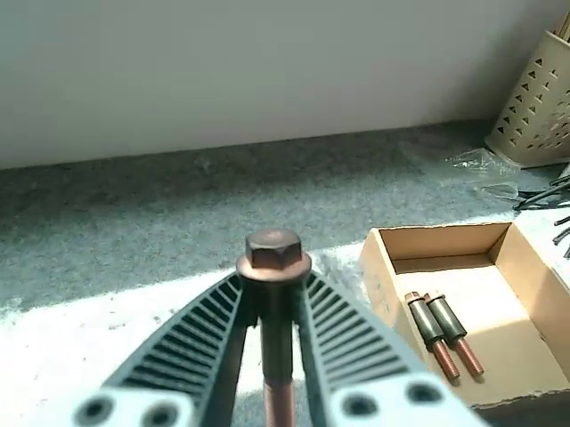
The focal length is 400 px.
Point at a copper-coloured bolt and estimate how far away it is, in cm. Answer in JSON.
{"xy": [454, 331], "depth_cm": 33.2}
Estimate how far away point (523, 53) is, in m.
0.554
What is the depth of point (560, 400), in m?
0.295
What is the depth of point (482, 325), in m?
0.359
